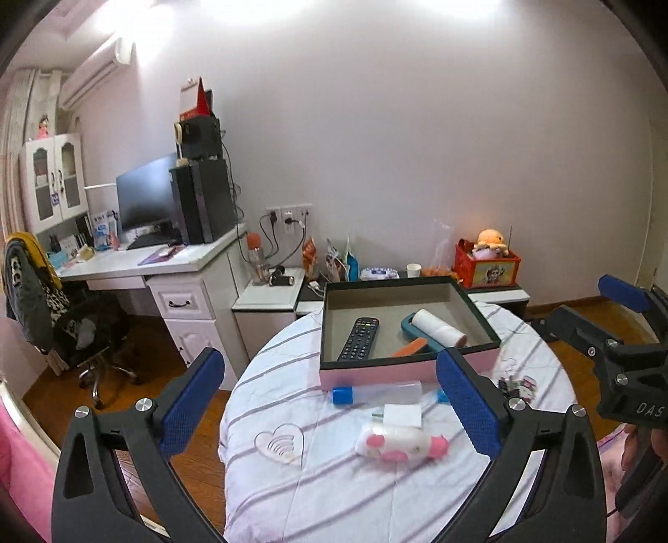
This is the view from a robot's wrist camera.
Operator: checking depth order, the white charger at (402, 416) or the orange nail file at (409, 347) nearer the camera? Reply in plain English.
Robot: That's the white charger.
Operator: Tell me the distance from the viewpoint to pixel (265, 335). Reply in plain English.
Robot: It's roughly 115.8 centimeters from the lens.
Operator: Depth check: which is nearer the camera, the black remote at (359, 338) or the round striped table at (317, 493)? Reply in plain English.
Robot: It's the round striped table.
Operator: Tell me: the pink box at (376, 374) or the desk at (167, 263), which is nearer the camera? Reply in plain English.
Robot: The pink box is nearer.
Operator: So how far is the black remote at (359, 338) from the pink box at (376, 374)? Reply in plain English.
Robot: 9.6 centimeters
